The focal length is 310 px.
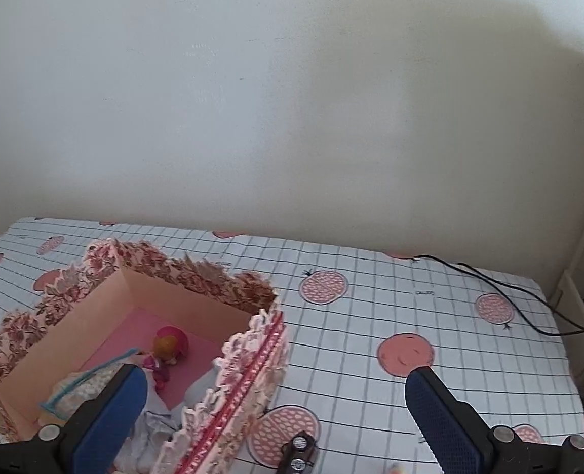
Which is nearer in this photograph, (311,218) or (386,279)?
(386,279)

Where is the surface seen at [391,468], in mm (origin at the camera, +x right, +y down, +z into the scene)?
(95, 203, 212)

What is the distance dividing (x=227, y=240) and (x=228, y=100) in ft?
0.772

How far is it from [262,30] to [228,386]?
463 millimetres

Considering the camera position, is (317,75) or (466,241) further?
(466,241)

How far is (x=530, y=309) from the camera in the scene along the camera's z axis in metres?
0.369

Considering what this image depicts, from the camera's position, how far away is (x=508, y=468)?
0.146 feet

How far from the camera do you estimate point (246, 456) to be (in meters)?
0.227

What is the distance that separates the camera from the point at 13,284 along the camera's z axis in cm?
42.4

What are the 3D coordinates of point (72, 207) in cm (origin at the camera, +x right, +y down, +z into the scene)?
(-58.3, -10.0, 68.8)

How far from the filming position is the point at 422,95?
39.1cm

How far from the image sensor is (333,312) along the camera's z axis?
38.1cm

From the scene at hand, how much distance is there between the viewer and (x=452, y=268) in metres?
0.453

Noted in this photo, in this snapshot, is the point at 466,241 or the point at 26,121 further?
the point at 26,121

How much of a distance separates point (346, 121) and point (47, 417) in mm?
534

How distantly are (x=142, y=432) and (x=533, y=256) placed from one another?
2.088 ft

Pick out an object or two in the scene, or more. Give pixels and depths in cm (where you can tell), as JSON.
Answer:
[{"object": "floral-edged pink box", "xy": [218, 404], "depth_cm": 17.9}, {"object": "black cable", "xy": [502, 288]}, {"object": "black toy car", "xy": [291, 468], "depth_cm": 19.3}, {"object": "small doll", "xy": [167, 348], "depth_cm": 28.9}]

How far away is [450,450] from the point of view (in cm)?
6.4
